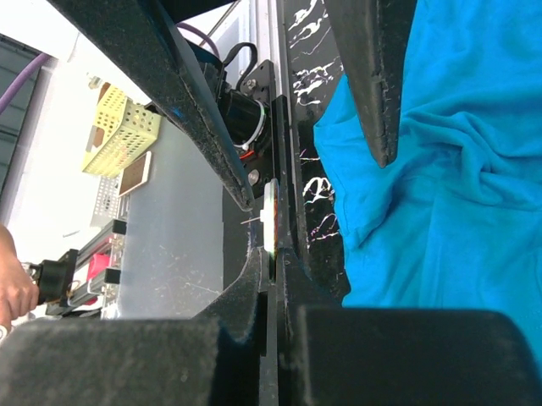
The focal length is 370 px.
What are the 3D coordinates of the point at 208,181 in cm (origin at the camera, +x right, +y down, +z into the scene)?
(-9.3, -3.2, 55.5)

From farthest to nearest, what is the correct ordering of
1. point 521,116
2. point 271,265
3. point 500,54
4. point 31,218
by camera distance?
point 31,218, point 500,54, point 521,116, point 271,265

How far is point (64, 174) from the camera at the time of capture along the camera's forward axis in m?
1.475

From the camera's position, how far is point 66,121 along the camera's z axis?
1794 mm

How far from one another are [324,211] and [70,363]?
0.330m

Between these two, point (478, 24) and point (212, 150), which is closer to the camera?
point (212, 150)

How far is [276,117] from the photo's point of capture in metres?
0.459

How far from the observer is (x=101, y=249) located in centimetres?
85.6

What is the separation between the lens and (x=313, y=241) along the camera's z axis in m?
0.355

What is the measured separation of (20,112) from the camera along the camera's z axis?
84.78 inches

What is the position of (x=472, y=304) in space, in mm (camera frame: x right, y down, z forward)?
(122, 62, 217)

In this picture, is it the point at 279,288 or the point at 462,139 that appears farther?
the point at 462,139

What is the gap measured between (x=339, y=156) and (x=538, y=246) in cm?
18.8

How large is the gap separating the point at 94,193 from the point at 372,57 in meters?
1.096

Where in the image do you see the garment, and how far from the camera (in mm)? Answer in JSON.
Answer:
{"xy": [496, 194], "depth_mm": 202}

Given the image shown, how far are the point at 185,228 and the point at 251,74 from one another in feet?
0.836

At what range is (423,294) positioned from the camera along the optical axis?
0.239 metres

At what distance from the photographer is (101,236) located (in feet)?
2.764
